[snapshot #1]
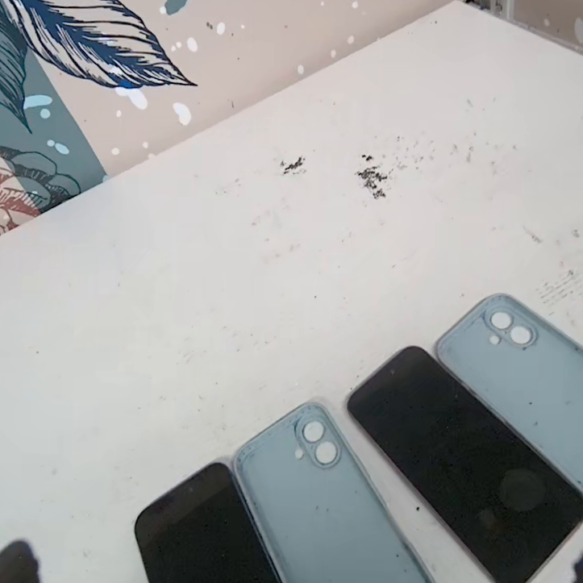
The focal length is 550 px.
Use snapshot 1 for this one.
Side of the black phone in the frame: right.
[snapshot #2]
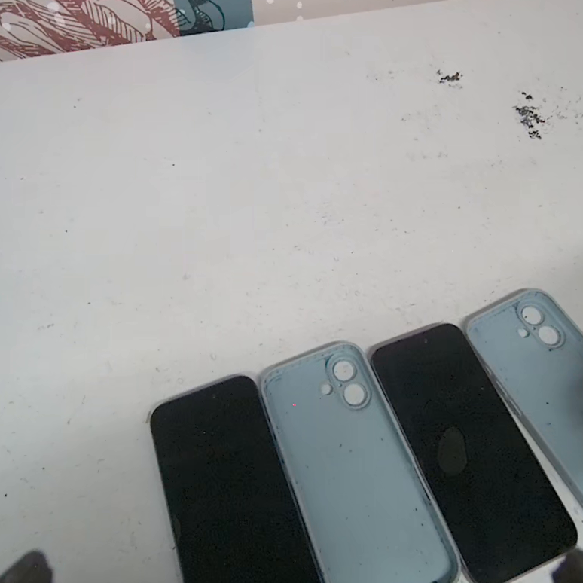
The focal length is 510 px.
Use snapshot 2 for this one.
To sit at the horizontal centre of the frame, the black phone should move left.
